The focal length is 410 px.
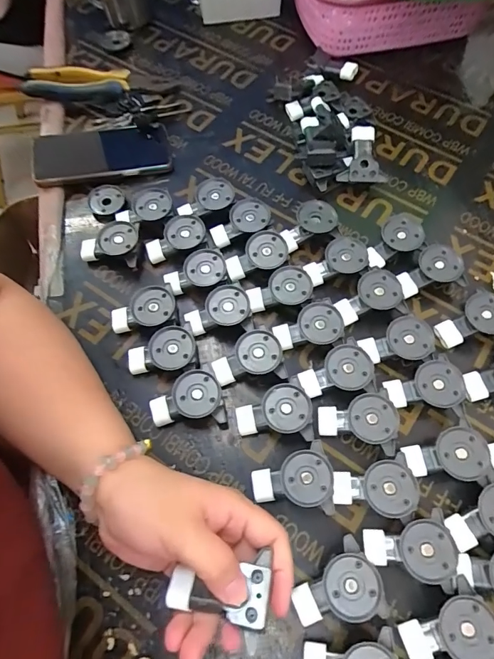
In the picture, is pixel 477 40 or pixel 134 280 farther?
pixel 477 40

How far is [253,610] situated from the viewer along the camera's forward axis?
0.805 feet

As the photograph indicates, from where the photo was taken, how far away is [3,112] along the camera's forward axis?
138.7cm

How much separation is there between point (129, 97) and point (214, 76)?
0.126 metres

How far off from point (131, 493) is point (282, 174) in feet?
1.299

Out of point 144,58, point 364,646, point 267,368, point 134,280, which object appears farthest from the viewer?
point 144,58

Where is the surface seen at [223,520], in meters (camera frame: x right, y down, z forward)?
(-0.016, 0.125, 0.266)

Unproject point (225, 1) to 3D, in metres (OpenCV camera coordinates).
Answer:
(-0.031, -0.470, 0.585)

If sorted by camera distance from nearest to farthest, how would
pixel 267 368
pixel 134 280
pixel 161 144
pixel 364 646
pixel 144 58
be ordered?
pixel 364 646
pixel 267 368
pixel 134 280
pixel 161 144
pixel 144 58

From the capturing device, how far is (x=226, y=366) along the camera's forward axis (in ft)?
1.282

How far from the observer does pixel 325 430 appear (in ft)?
1.207

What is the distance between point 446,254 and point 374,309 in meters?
0.097

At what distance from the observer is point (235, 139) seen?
0.516 metres

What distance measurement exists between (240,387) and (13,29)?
979mm

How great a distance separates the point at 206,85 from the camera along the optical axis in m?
0.556

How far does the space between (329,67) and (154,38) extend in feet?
0.838

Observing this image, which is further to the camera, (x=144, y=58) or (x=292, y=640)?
(x=144, y=58)

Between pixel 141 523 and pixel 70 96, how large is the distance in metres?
0.538

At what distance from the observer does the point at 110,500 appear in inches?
10.32

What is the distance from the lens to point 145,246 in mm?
449

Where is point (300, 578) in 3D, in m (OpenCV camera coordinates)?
(0.043, 0.201, 0.328)

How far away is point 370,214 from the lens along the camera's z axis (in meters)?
0.477
